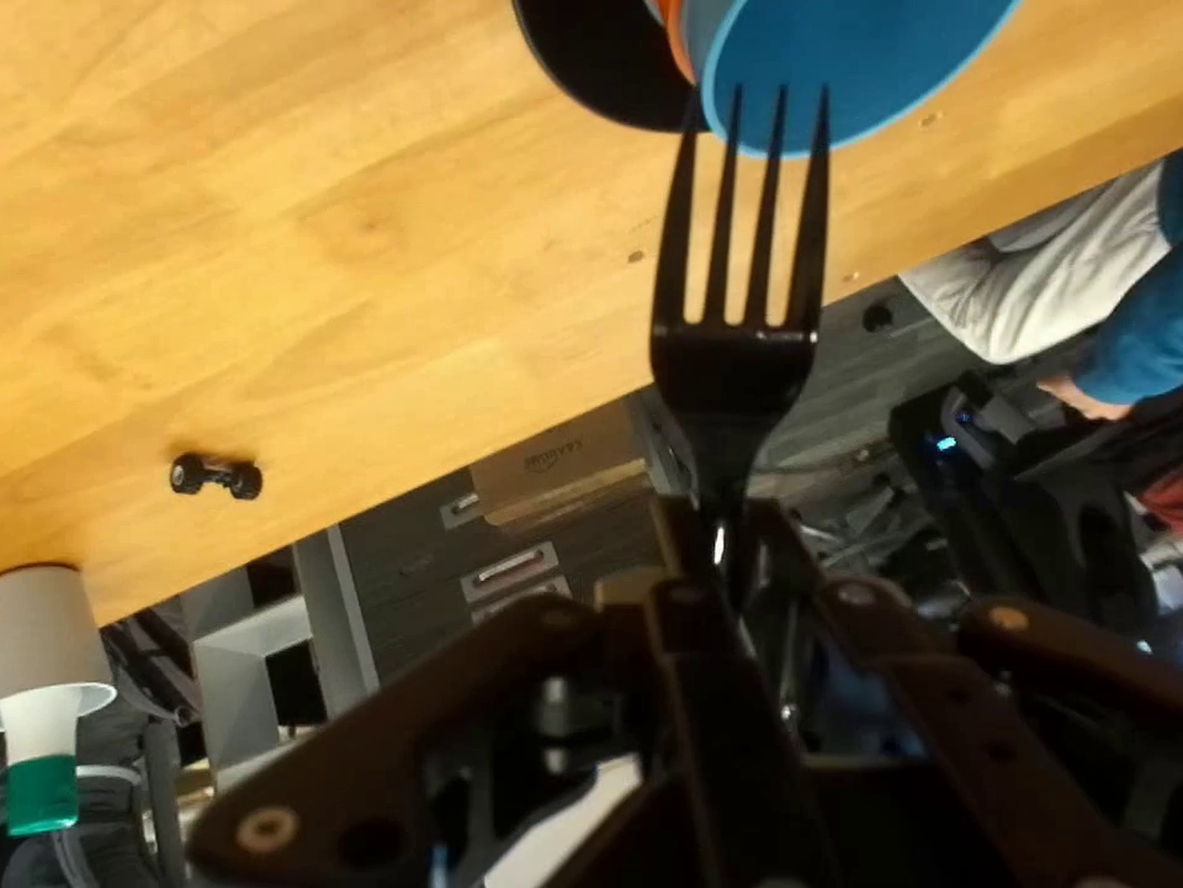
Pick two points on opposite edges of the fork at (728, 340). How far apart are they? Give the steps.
Physical span: about 2.9 cm
Edges: (651, 334), (815, 348)
Span in the image = sqrt((815 - 651)^2 + (348 - 334)^2) = 165 px
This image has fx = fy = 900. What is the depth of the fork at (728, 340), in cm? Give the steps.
Distance = focal length * physical span / span in the image = 900 * 2.9 / 165 = 15.8 cm
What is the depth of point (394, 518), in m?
2.036
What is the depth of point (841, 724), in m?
0.110
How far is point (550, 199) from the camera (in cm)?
41.1
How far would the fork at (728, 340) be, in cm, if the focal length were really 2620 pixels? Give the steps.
Distance = focal length * physical span / span in the image = 2620 * 2.9 / 165 = 46.0 cm
